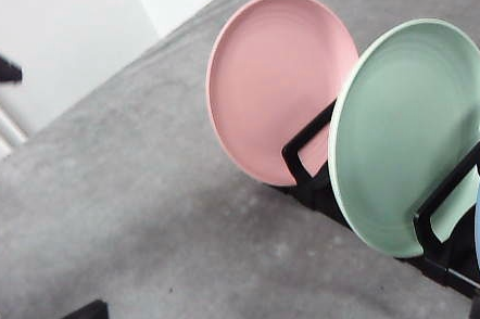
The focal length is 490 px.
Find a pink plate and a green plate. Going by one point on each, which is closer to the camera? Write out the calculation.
Pink plate: pixel (283, 56), depth ≈ 54.5 cm
Green plate: pixel (416, 105), depth ≈ 43.1 cm
Comparison: 43.1 < 54.5
Closer: green plate
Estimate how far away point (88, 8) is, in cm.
149.6
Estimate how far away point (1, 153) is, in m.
1.488
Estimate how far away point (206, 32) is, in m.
0.922
